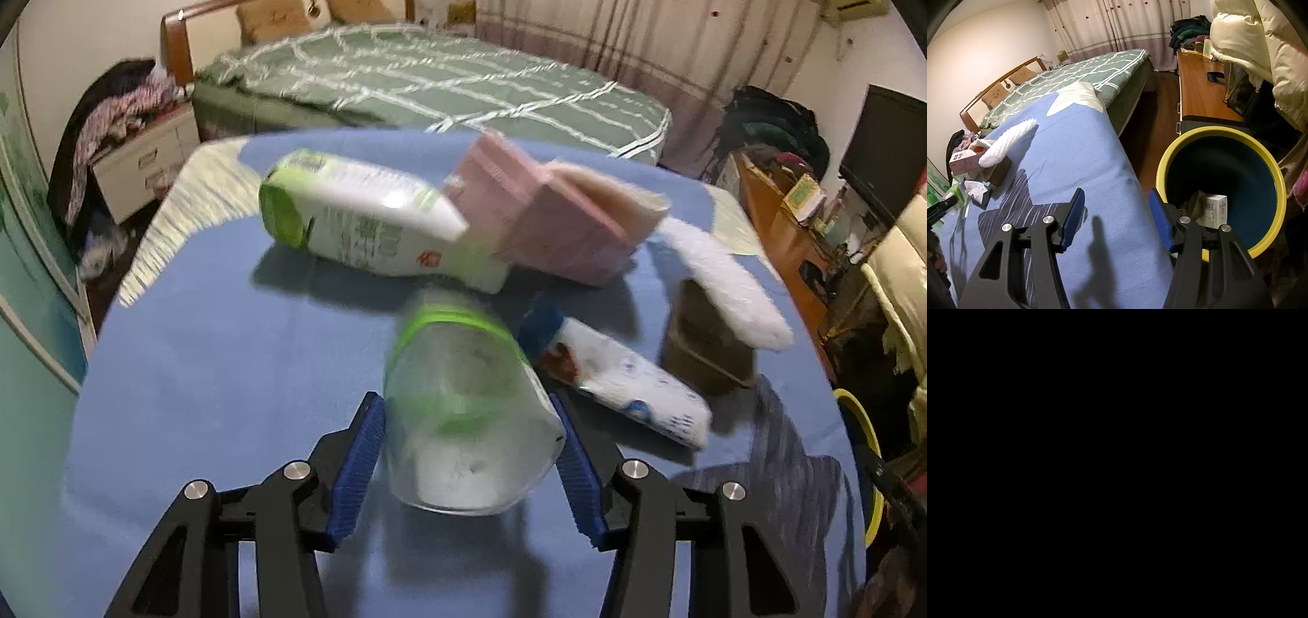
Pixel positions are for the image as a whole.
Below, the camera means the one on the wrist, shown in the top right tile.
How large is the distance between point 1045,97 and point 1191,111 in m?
0.493

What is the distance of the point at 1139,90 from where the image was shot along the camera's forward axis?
4.501ft

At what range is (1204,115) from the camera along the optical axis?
1.462ft

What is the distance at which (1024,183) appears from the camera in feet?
0.595

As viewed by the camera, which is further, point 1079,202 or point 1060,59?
point 1060,59

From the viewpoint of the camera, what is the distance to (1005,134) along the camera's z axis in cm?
23.6

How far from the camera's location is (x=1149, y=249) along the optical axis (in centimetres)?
10.1

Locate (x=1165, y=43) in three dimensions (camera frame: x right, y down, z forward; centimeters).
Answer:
(88.3, -197.3, 191.6)

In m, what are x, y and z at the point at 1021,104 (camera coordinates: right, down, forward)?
(-1.015, -0.541, 1.260)

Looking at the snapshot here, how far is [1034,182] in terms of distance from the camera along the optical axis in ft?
0.589

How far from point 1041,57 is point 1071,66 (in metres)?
1.183

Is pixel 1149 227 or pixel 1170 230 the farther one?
pixel 1149 227

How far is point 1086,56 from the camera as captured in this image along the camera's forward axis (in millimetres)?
2608

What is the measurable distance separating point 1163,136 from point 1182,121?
899mm

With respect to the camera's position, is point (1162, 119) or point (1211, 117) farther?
point (1162, 119)

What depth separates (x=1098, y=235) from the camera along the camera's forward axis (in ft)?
0.385

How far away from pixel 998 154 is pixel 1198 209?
431 millimetres
